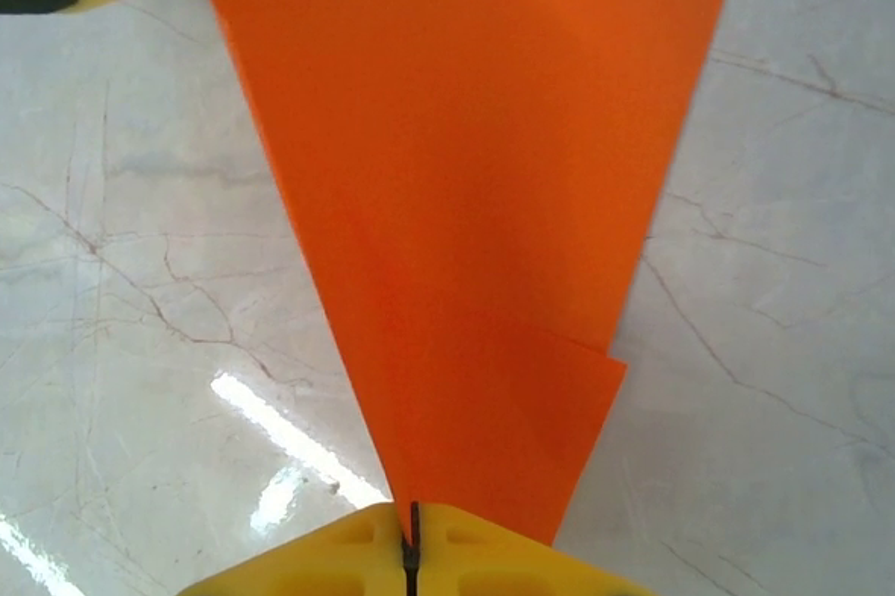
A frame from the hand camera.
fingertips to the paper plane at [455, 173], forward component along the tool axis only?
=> 1.8 inches
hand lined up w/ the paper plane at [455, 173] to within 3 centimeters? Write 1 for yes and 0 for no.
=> 0
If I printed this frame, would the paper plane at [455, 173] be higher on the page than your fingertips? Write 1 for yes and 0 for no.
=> 1
